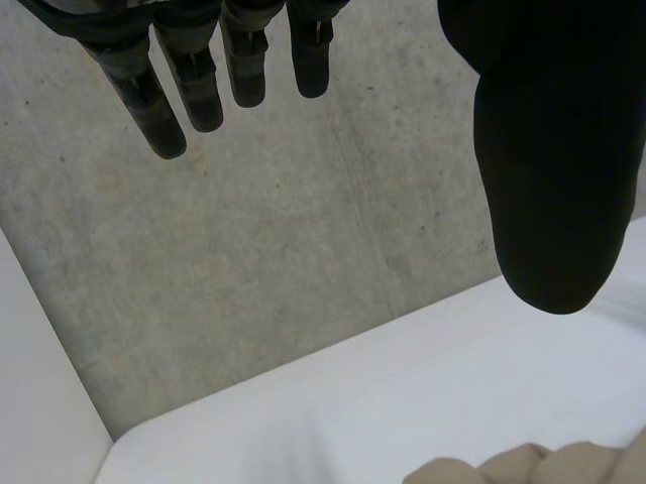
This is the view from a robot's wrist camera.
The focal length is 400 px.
Query: From where this photo was taken, how far away is pixel [244, 263]? Report lengths in centimetres. Write numbers in words.
Result: Seventy-one centimetres.
Query: Which is closer to the camera if you compare pixel [304, 264] and pixel [468, 397]?
Result: Pixel [468, 397].
Query: pixel [163, 275] further than 100 centimetres from cam
Result: No.
Query: Tell me how far into the scene pixel [537, 342] sits, measured from the camera. Report lengths in centimetres. Write numbers in words.
Result: Fifty-six centimetres.
Query: Is pixel [609, 372] less than 90 centimetres away from where the picture was taken?
Result: Yes.
Query: Tell me the distance from the camera to pixel [474, 428]. Report lengths in centimetres. Write numbers in words.
Result: Forty-four centimetres.
